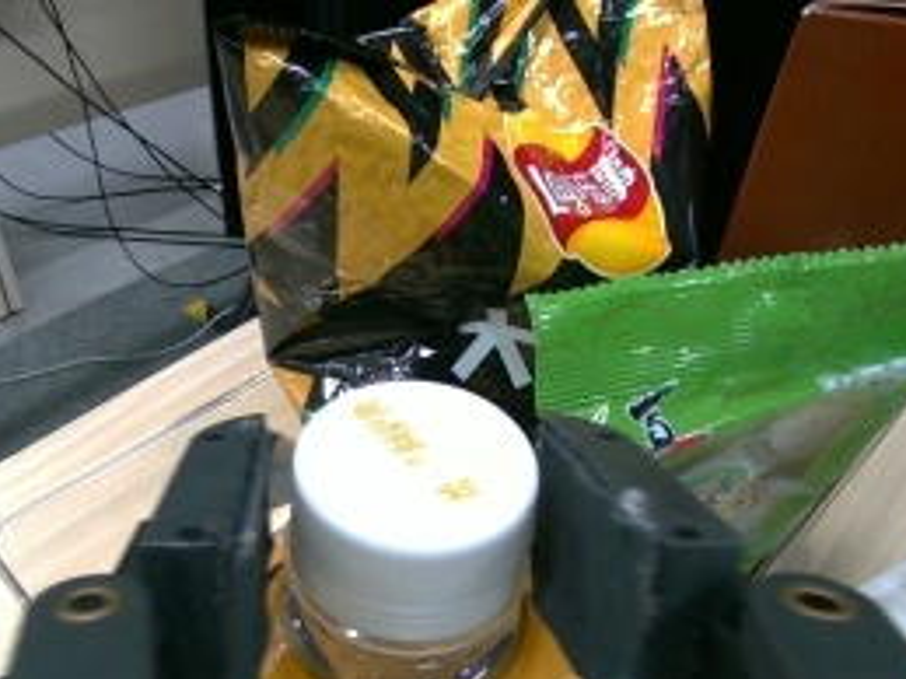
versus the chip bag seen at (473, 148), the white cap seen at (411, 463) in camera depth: closer
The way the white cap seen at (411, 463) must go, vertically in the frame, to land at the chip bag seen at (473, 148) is up.
